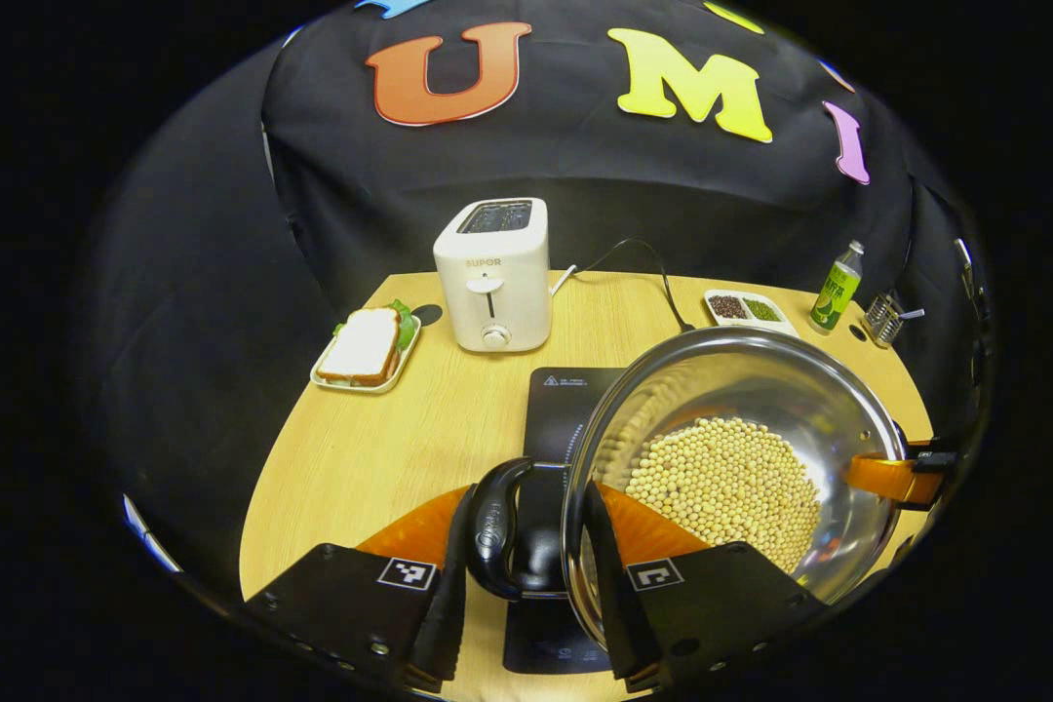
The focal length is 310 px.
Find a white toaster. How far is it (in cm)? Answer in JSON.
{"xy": [492, 240], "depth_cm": 28.7}
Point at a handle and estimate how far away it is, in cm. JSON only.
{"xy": [492, 503], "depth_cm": 11.4}
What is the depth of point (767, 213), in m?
0.46
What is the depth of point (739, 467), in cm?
17.8
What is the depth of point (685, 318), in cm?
44.0
